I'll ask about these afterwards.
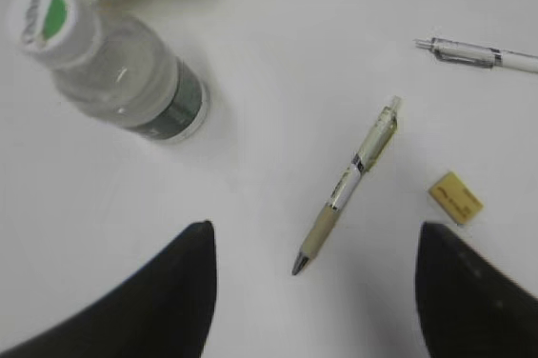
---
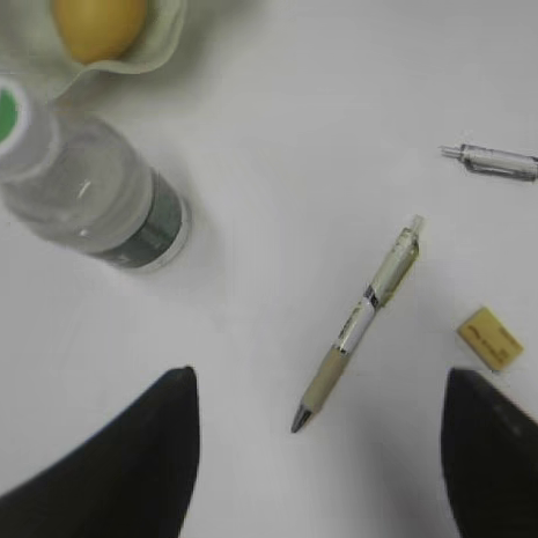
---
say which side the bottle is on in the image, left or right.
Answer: left
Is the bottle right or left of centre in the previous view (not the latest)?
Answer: left
